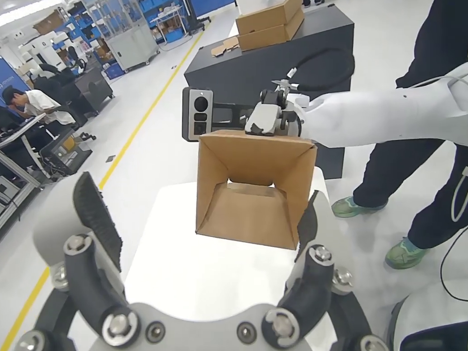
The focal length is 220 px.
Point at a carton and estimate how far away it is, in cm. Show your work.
Pixel: (253, 194)
Edge pixels: (242, 241), (259, 135)
Apparent size = sqrt((259 - 242)**2 + (241 - 135)**2) = 107 px
Actual size ~ 8.1 cm
Distance = focal length * actual size / apparent size = 220 * 8.1 / 107 = 16.7 cm
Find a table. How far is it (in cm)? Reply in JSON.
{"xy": [157, 230], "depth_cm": 73.7}
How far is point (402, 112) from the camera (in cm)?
29.3
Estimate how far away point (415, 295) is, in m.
0.660
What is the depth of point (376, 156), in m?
0.852
